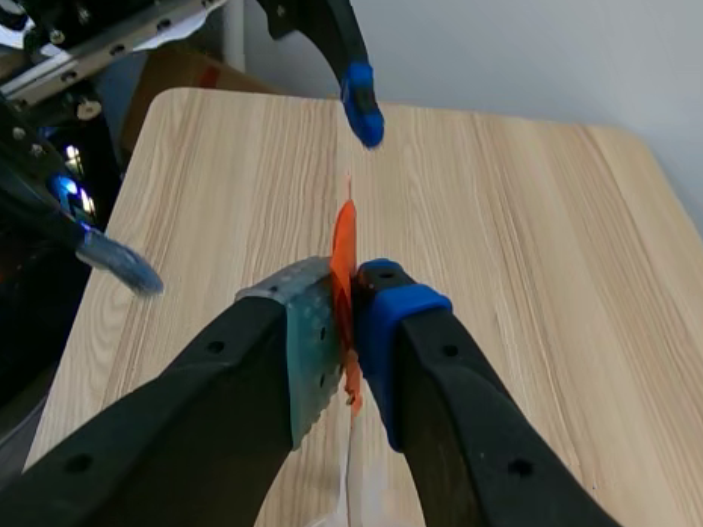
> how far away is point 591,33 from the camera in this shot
68.5 centimeters
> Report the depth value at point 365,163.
63.6 centimeters
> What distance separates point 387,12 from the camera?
80.9 centimeters
